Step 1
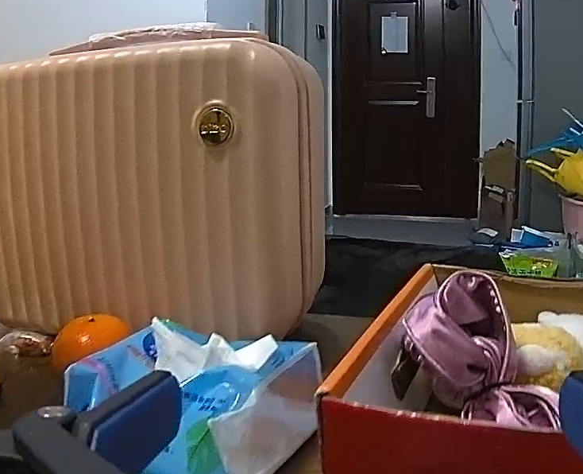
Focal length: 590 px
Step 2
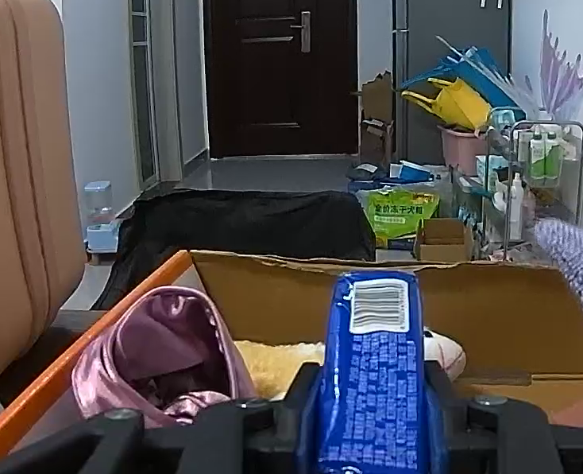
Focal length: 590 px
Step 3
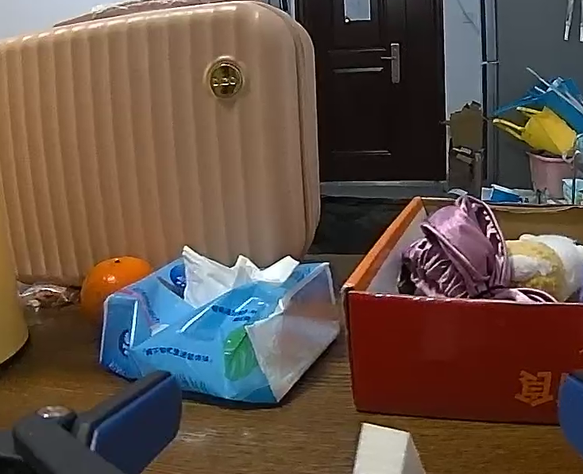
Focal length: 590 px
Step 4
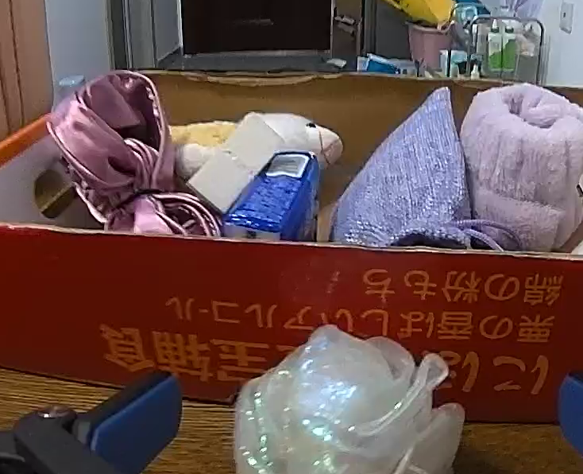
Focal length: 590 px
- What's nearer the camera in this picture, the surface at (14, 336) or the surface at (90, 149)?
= surface at (14, 336)
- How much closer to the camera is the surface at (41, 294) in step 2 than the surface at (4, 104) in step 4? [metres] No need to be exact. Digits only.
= 0.05
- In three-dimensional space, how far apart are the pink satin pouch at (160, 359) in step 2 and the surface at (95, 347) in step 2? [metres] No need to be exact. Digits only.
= 0.02
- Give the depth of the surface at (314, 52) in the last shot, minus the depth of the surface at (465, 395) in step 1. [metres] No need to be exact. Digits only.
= 4.16
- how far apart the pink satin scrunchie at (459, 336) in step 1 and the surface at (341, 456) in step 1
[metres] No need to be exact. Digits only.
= 0.09
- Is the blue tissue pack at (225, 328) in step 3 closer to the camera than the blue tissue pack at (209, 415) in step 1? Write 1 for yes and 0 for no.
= 0
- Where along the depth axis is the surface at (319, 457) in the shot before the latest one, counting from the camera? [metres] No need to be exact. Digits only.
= 0.27
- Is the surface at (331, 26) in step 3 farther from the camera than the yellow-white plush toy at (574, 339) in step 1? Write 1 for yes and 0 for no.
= 1
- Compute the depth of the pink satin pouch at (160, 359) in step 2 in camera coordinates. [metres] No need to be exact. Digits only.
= 0.19
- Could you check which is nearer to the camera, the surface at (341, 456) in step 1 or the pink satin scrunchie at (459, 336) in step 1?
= surface at (341, 456) in step 1
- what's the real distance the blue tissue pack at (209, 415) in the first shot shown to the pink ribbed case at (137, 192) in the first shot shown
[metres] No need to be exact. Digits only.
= 0.19
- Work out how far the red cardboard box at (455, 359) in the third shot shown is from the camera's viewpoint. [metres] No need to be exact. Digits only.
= 0.28
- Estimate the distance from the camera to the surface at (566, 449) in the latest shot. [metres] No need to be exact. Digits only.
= 0.18
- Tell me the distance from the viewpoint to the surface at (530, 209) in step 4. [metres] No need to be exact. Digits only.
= 0.21
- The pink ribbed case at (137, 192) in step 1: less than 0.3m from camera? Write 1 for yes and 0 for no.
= 0
